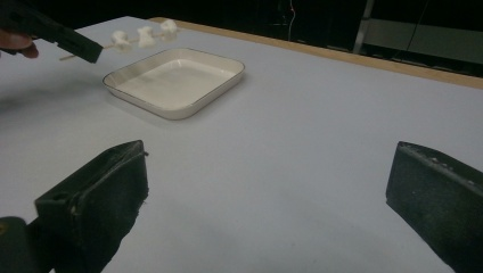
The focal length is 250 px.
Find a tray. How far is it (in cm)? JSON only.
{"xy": [171, 114], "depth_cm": 26.8}
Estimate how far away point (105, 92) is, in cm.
33.0
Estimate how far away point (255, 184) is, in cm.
20.8
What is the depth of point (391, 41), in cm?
143.6
